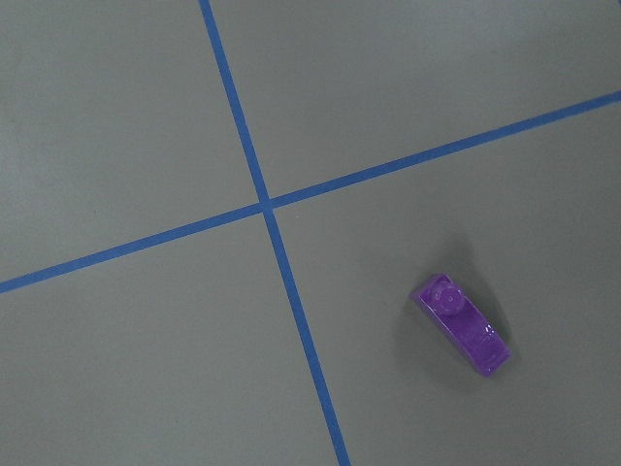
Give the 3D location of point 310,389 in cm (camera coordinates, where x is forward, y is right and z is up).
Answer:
(41.2, -0.1, -14.0)

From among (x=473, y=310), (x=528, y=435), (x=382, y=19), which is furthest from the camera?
(x=382, y=19)

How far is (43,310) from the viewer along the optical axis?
0.423 meters

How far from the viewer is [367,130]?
43.8 centimetres

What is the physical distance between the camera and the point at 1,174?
0.439 m

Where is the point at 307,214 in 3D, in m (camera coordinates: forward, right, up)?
(0.430, -0.004, 0.021)

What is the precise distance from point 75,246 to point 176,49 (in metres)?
0.216

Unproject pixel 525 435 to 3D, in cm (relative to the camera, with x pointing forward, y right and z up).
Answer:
(40.5, 19.3, -18.0)

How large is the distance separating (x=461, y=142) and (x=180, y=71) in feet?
0.929

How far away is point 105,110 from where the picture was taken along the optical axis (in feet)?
1.456

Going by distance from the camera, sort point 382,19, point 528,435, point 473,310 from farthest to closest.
point 382,19
point 528,435
point 473,310

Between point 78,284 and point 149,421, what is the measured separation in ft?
0.472

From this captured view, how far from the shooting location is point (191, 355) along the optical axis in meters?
0.416

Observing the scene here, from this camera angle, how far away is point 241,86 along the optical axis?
0.444 m

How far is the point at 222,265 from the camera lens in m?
0.425

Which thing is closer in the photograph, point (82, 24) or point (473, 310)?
point (473, 310)

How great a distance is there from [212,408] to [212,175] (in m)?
0.217

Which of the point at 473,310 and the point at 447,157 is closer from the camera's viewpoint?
the point at 473,310

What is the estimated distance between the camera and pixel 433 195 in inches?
16.92

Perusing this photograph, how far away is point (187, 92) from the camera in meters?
0.444

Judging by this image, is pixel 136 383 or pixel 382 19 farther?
pixel 382 19

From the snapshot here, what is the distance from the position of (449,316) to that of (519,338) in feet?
0.290

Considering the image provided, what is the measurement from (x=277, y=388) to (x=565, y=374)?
263mm
